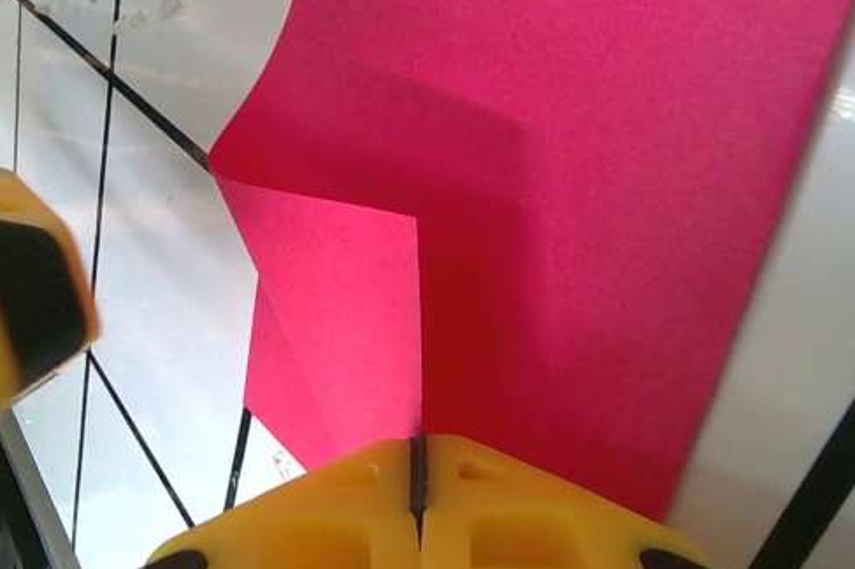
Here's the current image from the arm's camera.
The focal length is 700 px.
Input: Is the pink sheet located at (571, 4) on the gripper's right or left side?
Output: Right, I think.
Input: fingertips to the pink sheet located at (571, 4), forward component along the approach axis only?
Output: Around 22 millimeters forward.
